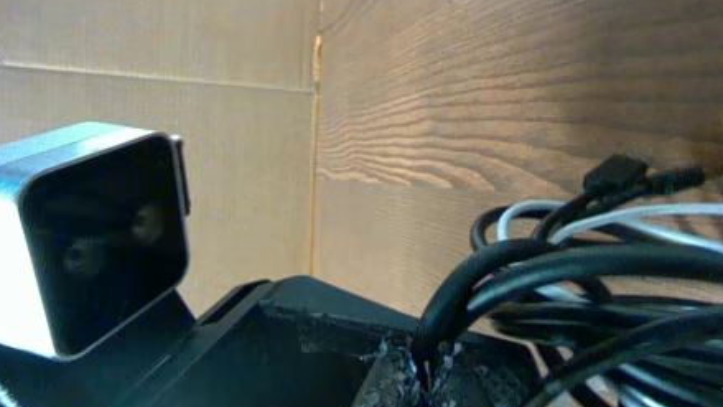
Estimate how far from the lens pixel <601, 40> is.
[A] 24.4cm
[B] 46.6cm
A
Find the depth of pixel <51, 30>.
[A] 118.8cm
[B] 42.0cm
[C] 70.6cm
C
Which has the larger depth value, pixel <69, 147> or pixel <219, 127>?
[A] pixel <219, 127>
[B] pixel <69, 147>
A
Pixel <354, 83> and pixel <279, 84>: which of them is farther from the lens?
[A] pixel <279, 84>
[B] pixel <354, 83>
A
